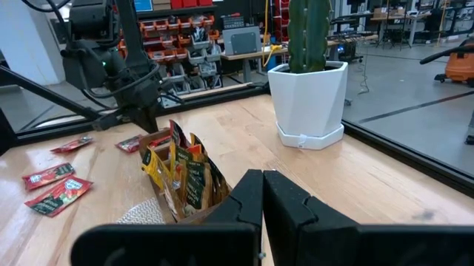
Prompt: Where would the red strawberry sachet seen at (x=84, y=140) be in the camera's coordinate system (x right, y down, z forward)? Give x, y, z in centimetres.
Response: (-37.9, 1.4, 58.8)

